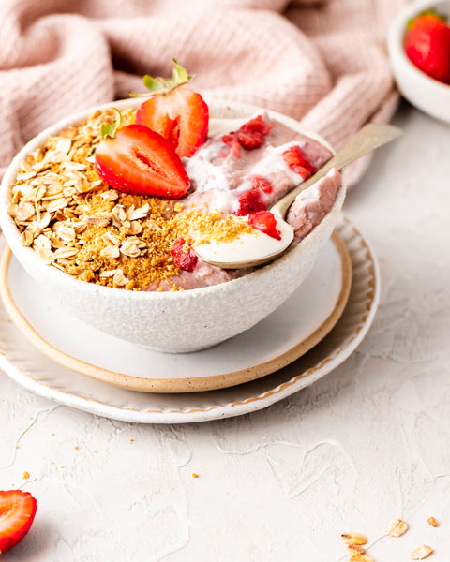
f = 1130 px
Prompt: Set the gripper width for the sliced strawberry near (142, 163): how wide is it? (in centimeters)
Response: 2.6 centimetres

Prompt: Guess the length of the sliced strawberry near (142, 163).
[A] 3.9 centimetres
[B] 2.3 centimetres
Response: [A]

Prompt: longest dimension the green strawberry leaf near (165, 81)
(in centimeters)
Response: 2.5 centimetres

